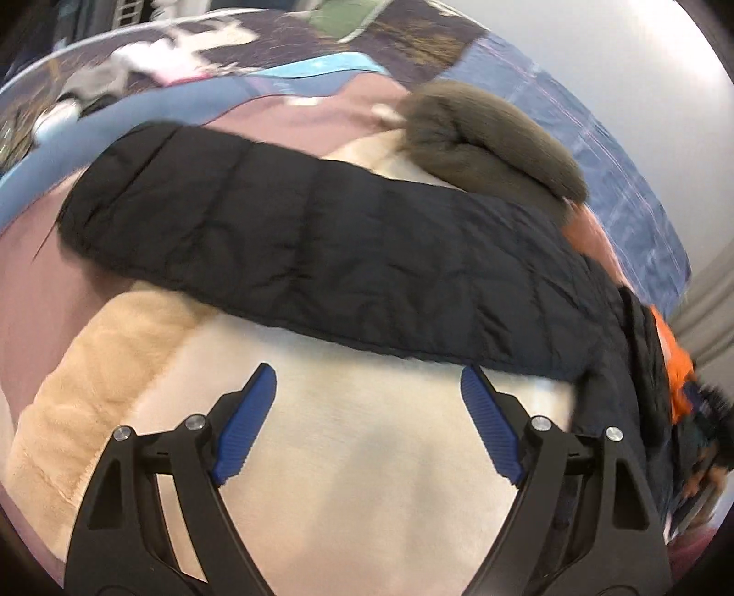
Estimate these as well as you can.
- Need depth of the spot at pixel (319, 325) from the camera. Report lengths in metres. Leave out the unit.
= 0.152
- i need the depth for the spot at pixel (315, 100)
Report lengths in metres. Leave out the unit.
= 0.341
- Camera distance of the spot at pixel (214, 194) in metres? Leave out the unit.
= 0.160
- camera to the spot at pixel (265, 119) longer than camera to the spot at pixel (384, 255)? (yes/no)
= yes
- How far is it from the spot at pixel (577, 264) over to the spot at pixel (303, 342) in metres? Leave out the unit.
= 0.267
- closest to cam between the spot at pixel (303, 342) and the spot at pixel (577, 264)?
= spot at pixel (303, 342)
